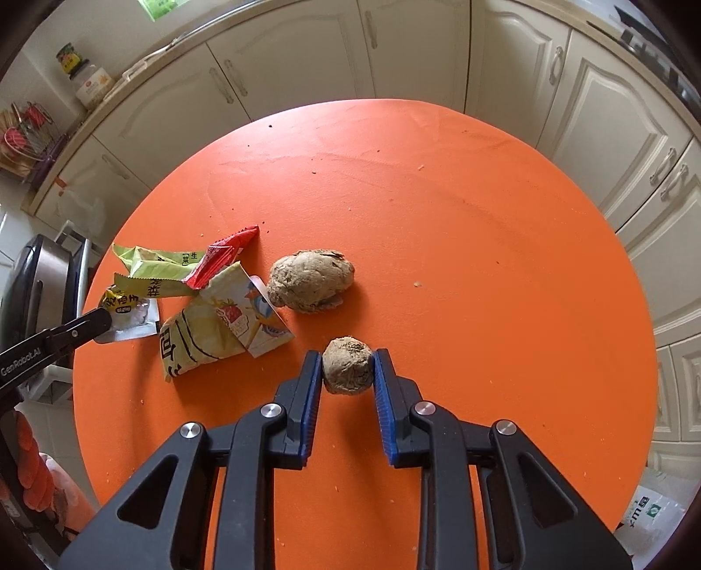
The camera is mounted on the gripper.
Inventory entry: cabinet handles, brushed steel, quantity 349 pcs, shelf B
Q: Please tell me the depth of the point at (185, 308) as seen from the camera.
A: 5.5 in
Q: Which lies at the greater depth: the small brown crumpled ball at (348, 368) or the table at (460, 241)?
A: the table
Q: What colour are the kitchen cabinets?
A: Creamy white
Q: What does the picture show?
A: A two-jawed gripper holds a small brown lump over a round tabletop with another brown lump and some food wrappers, in a kitchen.
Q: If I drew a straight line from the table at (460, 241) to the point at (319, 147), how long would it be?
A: 5.2 in
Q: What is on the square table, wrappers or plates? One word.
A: Wrappers (the table is round)
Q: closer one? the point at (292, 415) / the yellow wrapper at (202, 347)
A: the point at (292, 415)
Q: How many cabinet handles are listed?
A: 349 pcs
